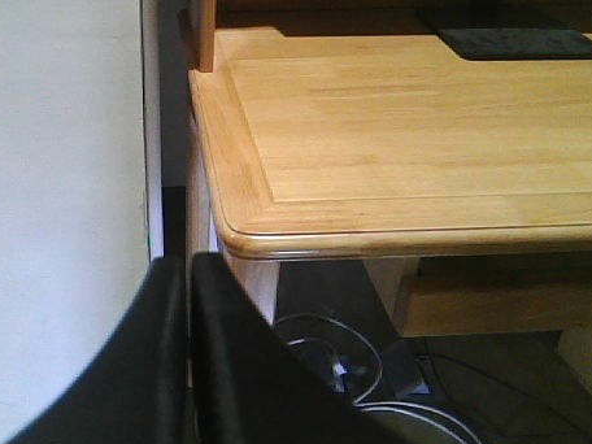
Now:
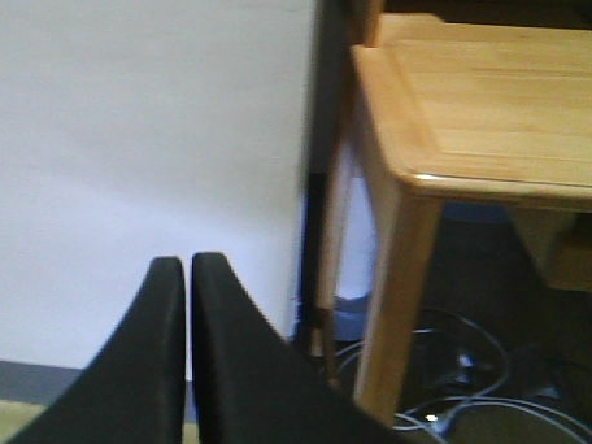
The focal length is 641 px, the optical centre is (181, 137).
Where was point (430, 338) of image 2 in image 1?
[306, 347]
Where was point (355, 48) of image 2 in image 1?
[191, 73]
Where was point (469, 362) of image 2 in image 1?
[343, 370]
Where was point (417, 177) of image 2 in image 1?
[248, 238]
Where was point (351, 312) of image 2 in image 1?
hidden
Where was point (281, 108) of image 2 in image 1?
[117, 143]
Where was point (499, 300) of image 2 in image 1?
[369, 297]
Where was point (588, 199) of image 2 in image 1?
[430, 245]
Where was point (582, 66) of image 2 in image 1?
[419, 80]
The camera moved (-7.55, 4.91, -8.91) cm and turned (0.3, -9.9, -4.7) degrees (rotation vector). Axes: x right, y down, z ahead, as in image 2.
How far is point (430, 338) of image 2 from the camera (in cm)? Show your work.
Same point in image 1: (306, 347)
Lens distortion: small
Without the rotation = (306, 347) rotated by (-0.3, 9.9, 4.7) degrees = (407, 376)
Shift in y = 376 - 338 = 38 px
Pixels from centre = 376 - 137 = 239 px
Depth = (focal length × move down - pixels from centre × move ahead) / shift = (641 × 4.91 - 239 × (-8.91)) / 38 = (3147.31 - (-2129.49)) / 38 = 5276.8 / 38 = 138.9 cm
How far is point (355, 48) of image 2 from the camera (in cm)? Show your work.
Same point in image 1: (191, 73)
Lens distortion: small
Without the rotation = (191, 73) rotated by (-0.3, 9.9, 4.7) degrees = (308, 81)
Shift in x = 308 - 355 = -47 px
Pixels from centre = 308 - 181 = 127 px
Depth = (focal length × move right - pixels from centre × move ahead) / shift = (641 × (-7.55) - 127 × (-8.91)) / (-47) = (-4839.55 - (-1131.57)) / (-47) = -3707.98 / (-47) = 78.9 cm
